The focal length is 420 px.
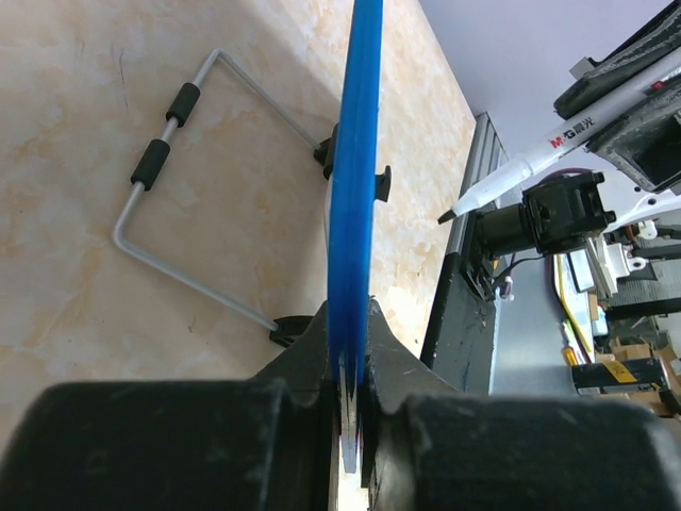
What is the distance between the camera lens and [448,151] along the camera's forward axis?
0.57 metres

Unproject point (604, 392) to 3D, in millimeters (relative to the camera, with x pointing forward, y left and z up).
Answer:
(739, -466, -245)

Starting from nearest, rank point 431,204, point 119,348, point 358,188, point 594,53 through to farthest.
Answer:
1. point 358,188
2. point 119,348
3. point 431,204
4. point 594,53

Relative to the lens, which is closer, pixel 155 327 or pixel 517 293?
pixel 155 327

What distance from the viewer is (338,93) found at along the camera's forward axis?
14.68 inches

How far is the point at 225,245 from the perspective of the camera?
0.777 feet

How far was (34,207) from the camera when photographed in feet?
0.55

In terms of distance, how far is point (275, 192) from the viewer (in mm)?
279

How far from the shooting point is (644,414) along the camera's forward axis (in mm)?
37

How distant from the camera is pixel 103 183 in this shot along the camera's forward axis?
19.0 cm

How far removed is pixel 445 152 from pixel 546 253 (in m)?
0.18

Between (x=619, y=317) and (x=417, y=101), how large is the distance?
3.83 metres

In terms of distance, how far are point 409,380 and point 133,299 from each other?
15.5cm

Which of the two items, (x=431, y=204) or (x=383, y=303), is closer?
(x=383, y=303)

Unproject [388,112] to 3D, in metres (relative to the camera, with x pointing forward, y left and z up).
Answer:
(0.447, -0.046, 0.155)

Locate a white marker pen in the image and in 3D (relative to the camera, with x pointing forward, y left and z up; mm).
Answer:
[521,170], at (140, -60, 29)

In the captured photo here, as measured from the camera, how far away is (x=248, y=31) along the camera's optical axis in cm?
29.4

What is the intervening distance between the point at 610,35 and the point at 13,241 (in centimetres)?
77.1
